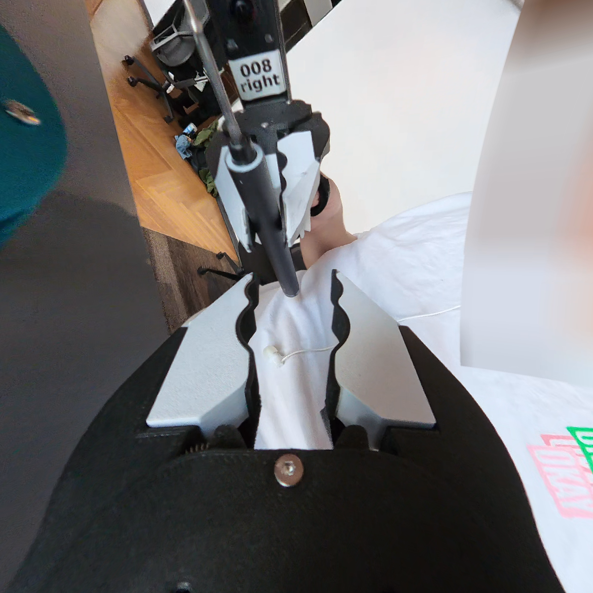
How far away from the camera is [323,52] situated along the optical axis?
2.440 m

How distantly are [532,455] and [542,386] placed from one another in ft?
0.159

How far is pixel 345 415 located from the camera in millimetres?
72

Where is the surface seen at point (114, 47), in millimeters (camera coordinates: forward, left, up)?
(2480, 1818, 2486)

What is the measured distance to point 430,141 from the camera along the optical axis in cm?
199.7

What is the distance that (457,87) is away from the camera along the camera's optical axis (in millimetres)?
1939

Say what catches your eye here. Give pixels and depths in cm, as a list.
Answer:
- slim black cylindrical rod (266, 218): 12.8 cm
- thin white drawstring (298, 353): 23.8 cm

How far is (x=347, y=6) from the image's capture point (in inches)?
93.02

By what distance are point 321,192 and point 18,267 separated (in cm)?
17.8

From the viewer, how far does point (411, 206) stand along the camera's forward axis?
2026 mm

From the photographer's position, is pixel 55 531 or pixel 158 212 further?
pixel 158 212

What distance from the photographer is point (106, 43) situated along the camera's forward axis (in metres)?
2.388

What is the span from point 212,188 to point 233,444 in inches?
127.53

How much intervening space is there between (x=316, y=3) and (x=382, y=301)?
629.4cm

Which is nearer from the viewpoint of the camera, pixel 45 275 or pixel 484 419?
pixel 484 419

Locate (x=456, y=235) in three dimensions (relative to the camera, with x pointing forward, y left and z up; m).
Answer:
(0.289, -0.185, 0.070)

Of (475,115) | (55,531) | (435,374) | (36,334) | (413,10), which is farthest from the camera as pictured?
(413,10)

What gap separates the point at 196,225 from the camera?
2.268 meters
